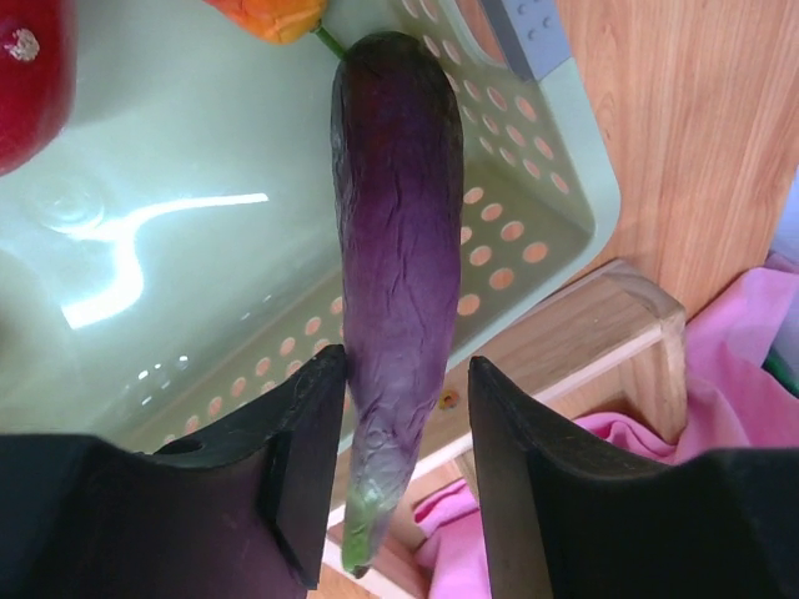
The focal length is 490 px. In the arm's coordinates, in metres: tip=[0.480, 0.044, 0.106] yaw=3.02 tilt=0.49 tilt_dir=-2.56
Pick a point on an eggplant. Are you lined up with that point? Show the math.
Eggplant: pixel (395, 119)
Where the gripper would land: (404, 364)
Gap right in the picture ~ 0.004 m
Gap up in the picture ~ 0.068 m
Picture right, in the arm's axes = (cos(yaw), sin(yaw)) = (cos(3.02), sin(3.02)) = (-0.993, 0.121)
Picture up, in the arm's axes = (-sin(yaw), cos(yaw)) = (-0.121, -0.993)
Move = gap right * picture right + gap up * picture up = 0.004 * (-0.993, 0.121) + 0.068 * (-0.121, -0.993) = (-0.012, -0.067) m
Target = tip + move = (0.480, 0.044) + (-0.012, -0.067) = (0.468, -0.023) m
Length of the move = sqrt((-0.012)**2 + (-0.067)**2) = 0.068 m
Lined up (within 0.02 m)? 0.068 >= 0.02, so no
